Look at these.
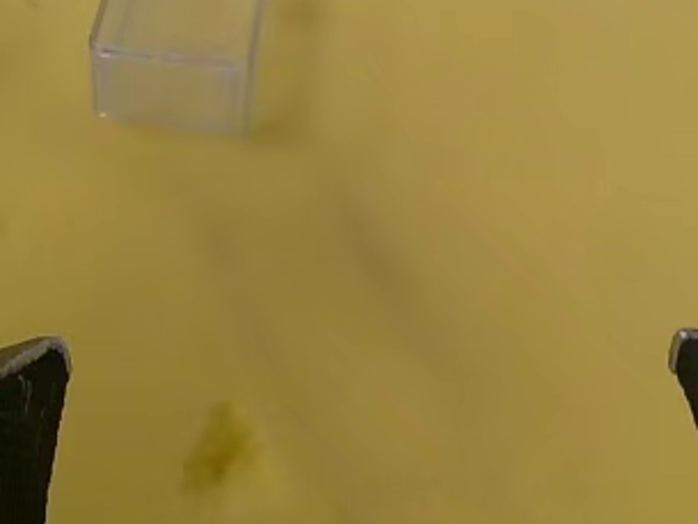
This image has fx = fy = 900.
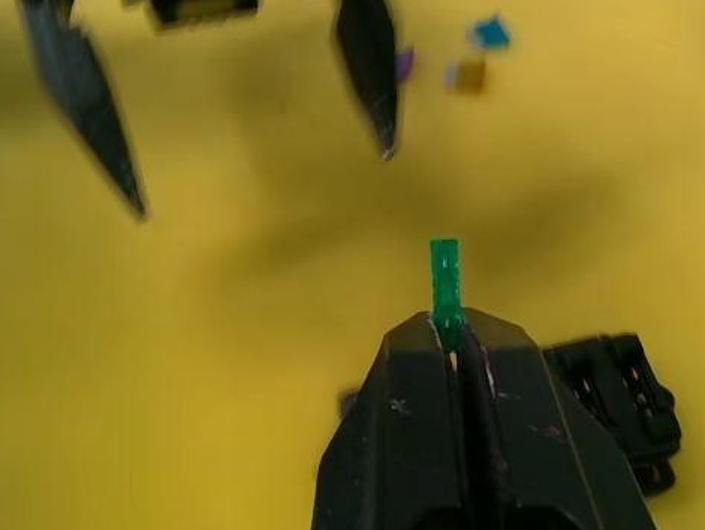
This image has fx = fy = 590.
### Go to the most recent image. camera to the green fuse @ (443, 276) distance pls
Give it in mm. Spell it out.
Ninety-two millimetres

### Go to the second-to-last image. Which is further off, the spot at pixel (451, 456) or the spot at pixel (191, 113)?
The spot at pixel (191, 113)

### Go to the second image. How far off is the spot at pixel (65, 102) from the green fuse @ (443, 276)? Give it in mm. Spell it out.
One hundred twenty-three millimetres

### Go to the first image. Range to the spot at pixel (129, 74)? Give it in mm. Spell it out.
One hundred ninety-seven millimetres

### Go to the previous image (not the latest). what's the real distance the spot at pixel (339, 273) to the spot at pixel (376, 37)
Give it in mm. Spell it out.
Seventy-five millimetres

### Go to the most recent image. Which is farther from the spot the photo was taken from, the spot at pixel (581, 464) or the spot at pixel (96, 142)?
The spot at pixel (96, 142)

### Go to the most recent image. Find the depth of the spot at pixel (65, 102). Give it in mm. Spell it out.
One hundred sixty-two millimetres

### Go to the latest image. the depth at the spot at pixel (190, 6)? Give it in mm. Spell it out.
One hundred ninety-eight millimetres

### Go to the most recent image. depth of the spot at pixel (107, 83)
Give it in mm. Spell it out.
One hundred sixty-seven millimetres

